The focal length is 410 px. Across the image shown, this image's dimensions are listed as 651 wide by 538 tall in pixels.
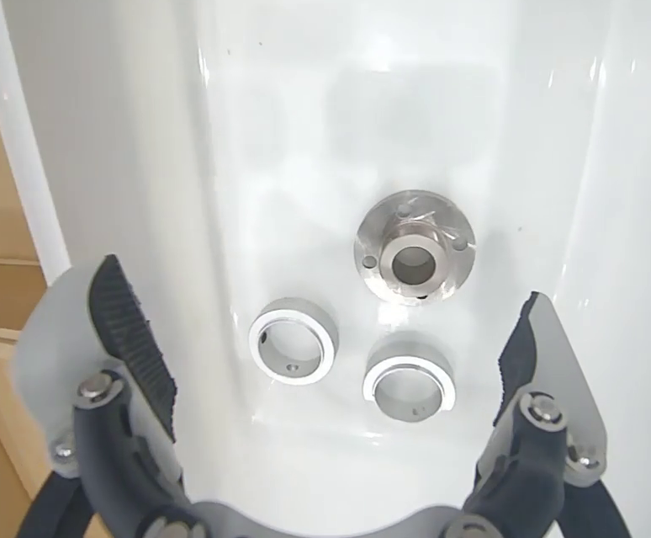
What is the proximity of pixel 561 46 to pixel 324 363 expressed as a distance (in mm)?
178

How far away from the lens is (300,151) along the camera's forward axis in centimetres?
19.1

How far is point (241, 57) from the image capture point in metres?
0.180

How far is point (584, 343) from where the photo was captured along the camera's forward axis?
0.647ft

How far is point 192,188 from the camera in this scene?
0.210 m

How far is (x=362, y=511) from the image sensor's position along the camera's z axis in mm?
278

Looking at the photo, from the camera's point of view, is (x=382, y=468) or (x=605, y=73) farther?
(x=382, y=468)

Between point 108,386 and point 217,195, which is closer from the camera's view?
point 108,386

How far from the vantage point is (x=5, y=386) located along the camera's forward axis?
0.310 metres

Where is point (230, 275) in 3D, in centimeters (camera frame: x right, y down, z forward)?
(-5.3, 0.4, 22.5)

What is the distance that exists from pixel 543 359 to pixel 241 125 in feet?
0.528

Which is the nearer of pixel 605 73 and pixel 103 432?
pixel 103 432

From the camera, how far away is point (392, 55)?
168 millimetres

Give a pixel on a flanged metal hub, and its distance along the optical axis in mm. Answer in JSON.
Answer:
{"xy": [415, 256], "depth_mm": 179}

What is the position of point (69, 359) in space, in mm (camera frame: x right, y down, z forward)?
(-54, 19, 82)

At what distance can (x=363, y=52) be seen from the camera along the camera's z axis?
0.170m

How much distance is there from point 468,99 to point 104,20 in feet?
0.552

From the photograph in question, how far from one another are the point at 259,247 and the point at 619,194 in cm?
16.9
